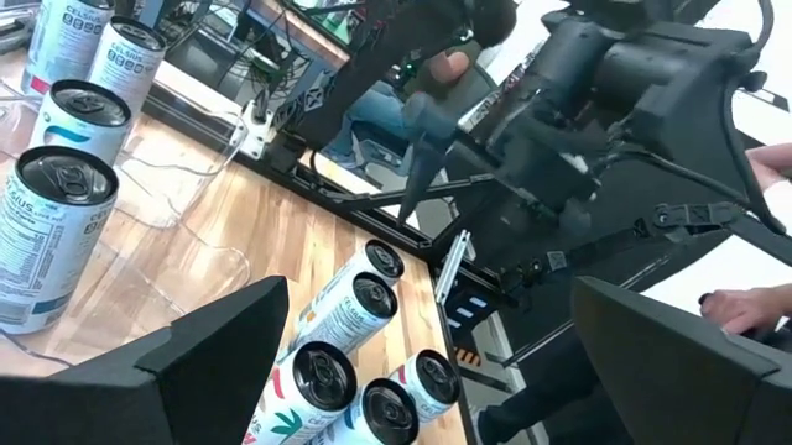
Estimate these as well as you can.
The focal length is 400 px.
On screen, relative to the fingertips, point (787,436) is lower.
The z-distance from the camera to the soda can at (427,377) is 364 mm.
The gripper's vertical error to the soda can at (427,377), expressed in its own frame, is 199 mm down.
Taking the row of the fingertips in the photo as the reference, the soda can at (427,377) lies below it.
